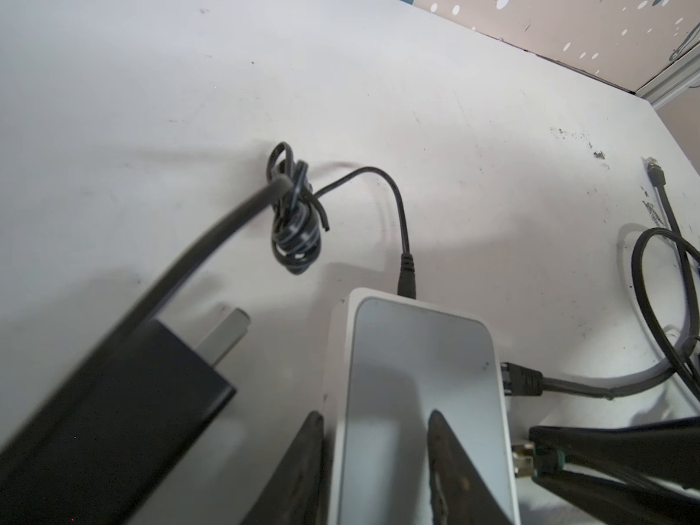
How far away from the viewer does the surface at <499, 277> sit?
around 0.172 m

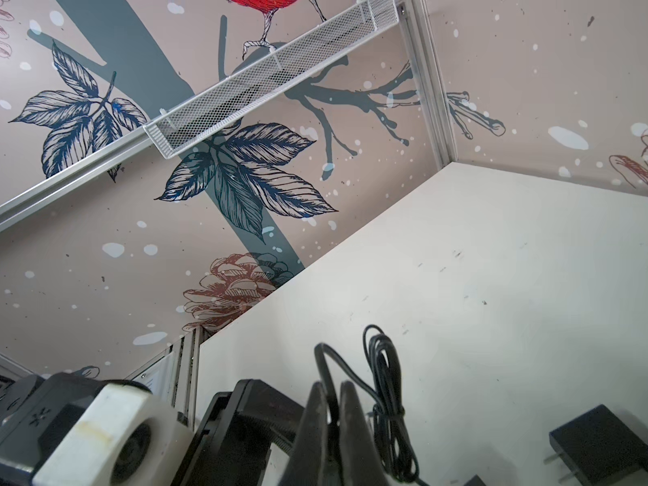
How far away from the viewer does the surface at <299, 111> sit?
around 0.568 m

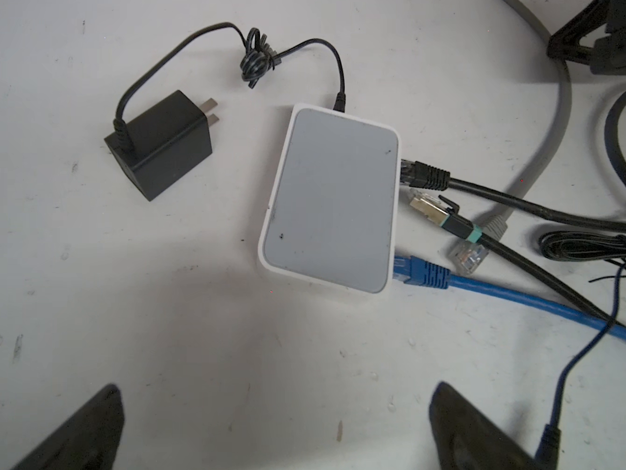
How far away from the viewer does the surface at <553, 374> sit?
around 0.191 m

